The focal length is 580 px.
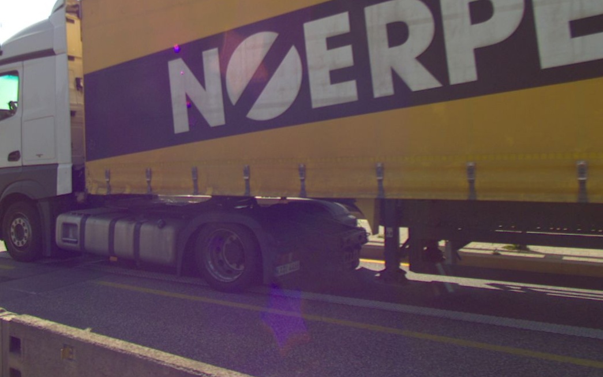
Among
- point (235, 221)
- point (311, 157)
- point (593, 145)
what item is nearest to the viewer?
point (593, 145)

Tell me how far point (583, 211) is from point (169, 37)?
445 cm

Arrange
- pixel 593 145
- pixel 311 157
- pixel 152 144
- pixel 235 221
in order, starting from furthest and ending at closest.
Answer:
1. pixel 152 144
2. pixel 235 221
3. pixel 311 157
4. pixel 593 145

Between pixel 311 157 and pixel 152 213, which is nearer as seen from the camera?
pixel 311 157

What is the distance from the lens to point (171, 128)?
7.88 metres

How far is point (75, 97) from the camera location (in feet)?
24.2

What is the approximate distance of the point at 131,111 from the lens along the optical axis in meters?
6.86

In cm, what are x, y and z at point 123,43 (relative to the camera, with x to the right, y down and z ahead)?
(-223, -177, 692)

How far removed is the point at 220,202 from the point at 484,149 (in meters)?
4.24

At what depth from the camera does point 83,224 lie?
740 centimetres

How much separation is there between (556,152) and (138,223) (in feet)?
14.9

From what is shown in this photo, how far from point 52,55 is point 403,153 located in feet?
16.7

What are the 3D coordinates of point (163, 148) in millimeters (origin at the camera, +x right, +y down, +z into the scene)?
(-1918, -536, 7790)

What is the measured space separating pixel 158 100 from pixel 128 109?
1.68 ft

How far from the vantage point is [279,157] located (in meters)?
6.01

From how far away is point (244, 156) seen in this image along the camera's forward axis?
6197 millimetres

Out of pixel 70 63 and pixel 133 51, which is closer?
pixel 133 51

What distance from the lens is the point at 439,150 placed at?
535 centimetres

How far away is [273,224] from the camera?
6.41 m

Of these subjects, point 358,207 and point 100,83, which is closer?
point 100,83

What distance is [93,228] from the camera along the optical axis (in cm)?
724

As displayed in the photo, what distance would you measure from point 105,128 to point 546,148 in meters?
4.89

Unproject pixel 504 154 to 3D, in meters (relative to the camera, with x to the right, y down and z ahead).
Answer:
(1.63, -0.28, 5.13)
